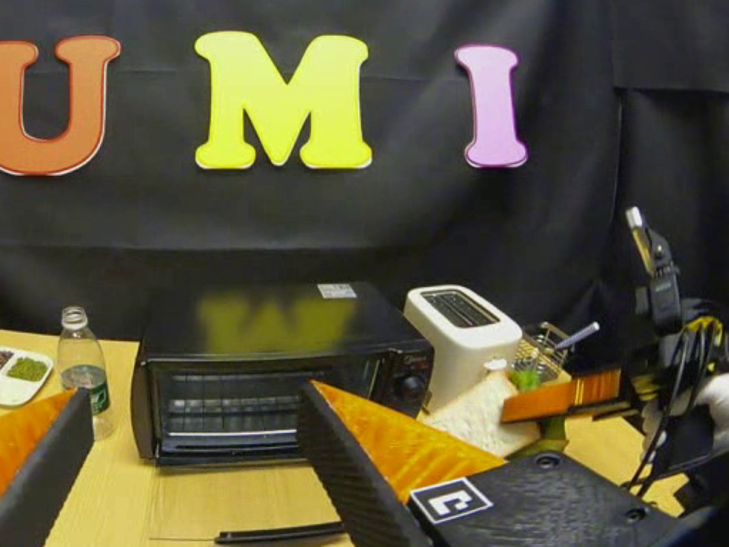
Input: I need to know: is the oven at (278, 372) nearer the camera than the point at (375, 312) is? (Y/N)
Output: Y
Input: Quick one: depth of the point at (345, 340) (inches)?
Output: The camera is 19.1 inches from the point at (345, 340).
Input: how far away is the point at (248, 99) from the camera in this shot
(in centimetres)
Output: It's 74.8 centimetres away.
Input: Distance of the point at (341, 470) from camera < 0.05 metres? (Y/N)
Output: N
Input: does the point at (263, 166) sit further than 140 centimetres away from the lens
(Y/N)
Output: N
